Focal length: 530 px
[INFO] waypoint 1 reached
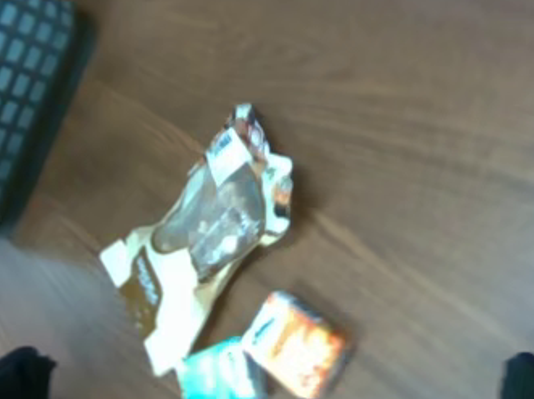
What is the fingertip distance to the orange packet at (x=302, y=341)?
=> 310 millimeters
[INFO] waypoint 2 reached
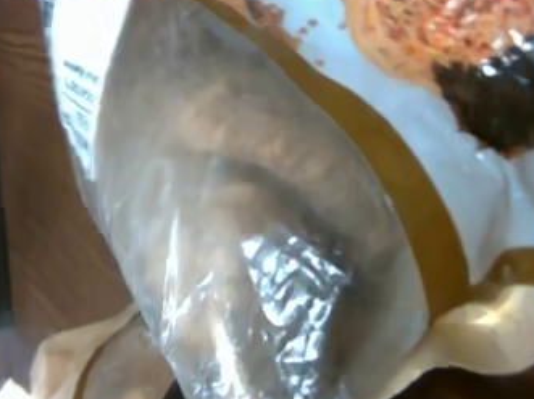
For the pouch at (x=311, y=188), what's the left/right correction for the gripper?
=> right 3 millimeters
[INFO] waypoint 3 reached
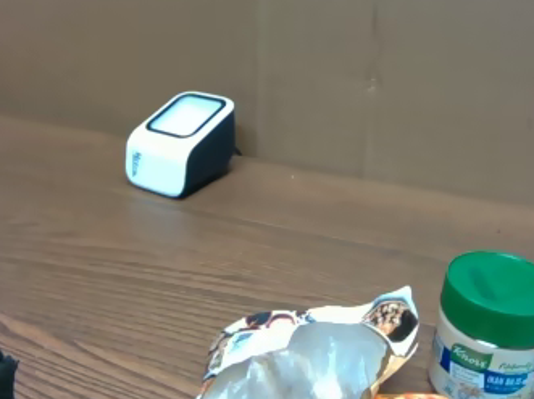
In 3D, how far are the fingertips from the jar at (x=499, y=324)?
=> 226 millimeters
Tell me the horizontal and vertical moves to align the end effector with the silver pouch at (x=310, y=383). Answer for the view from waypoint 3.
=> right 11 millimeters, down 146 millimeters
